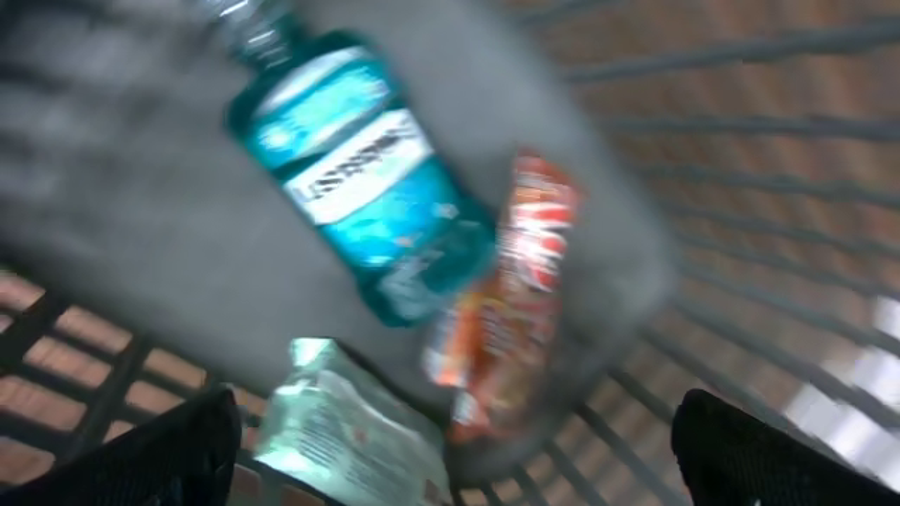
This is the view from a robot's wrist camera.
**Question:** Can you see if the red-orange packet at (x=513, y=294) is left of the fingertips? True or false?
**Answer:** false

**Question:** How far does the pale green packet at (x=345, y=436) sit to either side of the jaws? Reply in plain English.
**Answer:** 5.1 centimeters to the left to line up with the pale green packet at (x=345, y=436).

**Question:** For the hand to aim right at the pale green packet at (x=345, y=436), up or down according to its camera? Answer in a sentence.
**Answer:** Go down.

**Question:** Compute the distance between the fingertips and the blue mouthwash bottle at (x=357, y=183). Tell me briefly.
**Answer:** Around 13.2 centimeters, I'd say.

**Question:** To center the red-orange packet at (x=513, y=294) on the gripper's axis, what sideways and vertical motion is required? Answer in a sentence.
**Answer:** In gripper coordinates, pointing the fingers straight at the red-orange packet at (x=513, y=294) calls for a shift of 3.3 centimeters to the right and 5.4 centimeters down.

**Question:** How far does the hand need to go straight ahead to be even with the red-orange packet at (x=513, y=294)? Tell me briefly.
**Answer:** Still 13.8 centimeters.

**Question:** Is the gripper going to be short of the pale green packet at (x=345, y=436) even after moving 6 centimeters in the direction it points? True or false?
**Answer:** true

